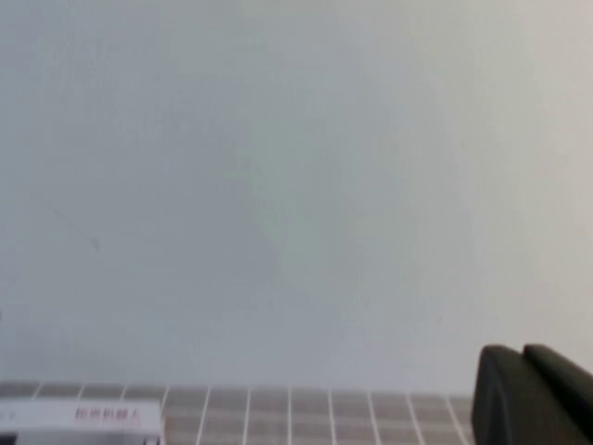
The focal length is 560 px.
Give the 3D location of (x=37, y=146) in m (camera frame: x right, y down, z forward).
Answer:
(-0.257, -0.088, 0.567)

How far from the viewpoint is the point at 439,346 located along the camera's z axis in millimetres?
665

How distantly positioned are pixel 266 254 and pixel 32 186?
0.249 meters

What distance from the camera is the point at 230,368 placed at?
26.22 inches

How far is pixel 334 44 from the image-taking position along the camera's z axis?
1.759ft

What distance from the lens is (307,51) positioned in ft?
1.763

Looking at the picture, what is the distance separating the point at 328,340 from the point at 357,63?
0.311 meters

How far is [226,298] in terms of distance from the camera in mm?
632

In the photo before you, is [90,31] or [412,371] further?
[412,371]

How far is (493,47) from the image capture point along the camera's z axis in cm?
54.0

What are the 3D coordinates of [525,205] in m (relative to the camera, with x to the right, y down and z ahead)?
(0.245, -0.031, 0.601)

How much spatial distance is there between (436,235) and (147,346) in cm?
35.0

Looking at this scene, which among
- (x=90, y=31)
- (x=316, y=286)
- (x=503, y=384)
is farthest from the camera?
(x=316, y=286)

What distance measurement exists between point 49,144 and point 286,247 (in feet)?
0.859

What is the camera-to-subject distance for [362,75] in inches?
21.50

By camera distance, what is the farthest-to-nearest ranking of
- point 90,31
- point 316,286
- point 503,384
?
point 316,286
point 90,31
point 503,384

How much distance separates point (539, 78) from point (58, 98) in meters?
0.468

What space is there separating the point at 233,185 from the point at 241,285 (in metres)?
0.115

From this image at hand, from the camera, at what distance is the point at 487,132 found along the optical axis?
1.870 feet

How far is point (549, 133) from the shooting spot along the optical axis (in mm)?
572

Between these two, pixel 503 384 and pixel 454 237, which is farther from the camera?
pixel 454 237

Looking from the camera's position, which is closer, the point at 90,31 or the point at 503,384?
the point at 503,384

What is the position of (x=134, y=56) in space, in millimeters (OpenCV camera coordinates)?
(-152, -170, 538)
